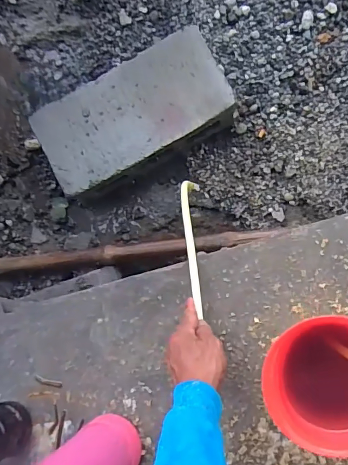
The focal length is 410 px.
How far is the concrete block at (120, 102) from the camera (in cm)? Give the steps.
Endpoints: (49, 163), (221, 69)
Actual span: about 41.4 cm
Apparent span = sqrt((221 - 49)^2 + (163 - 69)^2) = 196 px
Depth = focal length * actual span / apparent span = 410 * 41.4 / 196 = 86.6 cm
